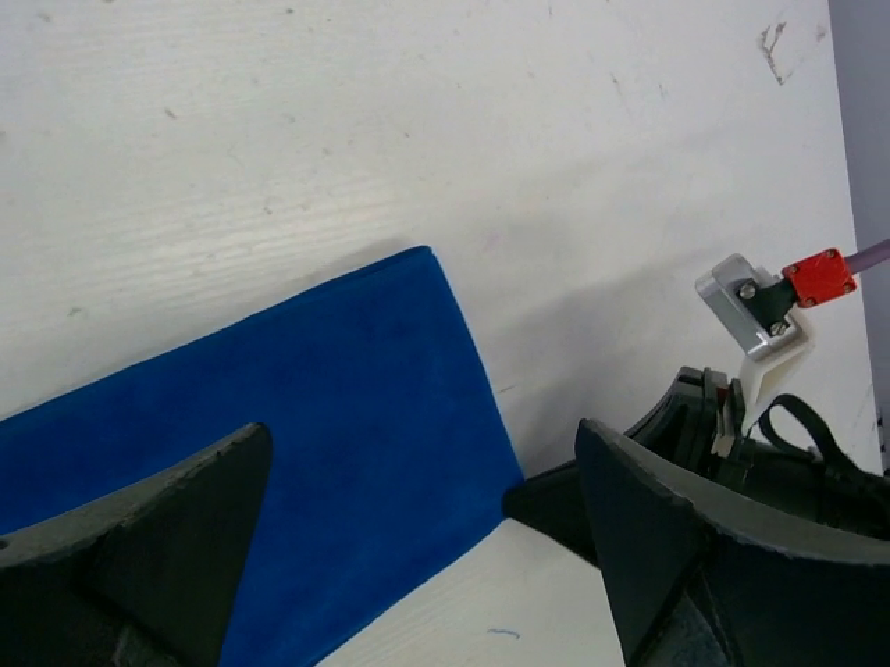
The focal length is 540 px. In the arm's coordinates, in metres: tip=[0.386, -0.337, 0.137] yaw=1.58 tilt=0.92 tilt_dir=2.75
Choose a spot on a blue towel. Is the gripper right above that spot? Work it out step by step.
Blue towel: at (394, 466)
Spot straight below the gripper: (317, 384)
Offset right in the image ≈ 0.038 m
Offset up in the image ≈ -0.041 m
Image right, in the arm's axes = (cos(yaw), sin(yaw)) = (cos(1.58), sin(1.58)) = (-0.009, 1.000)
Image up, in the arm's axes = (-sin(yaw), cos(yaw)) = (-1.000, -0.009)
Move = offset right × image right + offset up × image up = 0.038 × (-0.009, 1.000) + (-0.041) × (-1.000, -0.009) = (0.041, 0.038) m
New position = tip + move = (0.386, -0.337) + (0.041, 0.038) = (0.427, -0.299) m
Distance to move = √(0.041² + 0.038²) = 0.056 m
Lined up (within 0.02 m)? 0.056 ≥ 0.02, so no
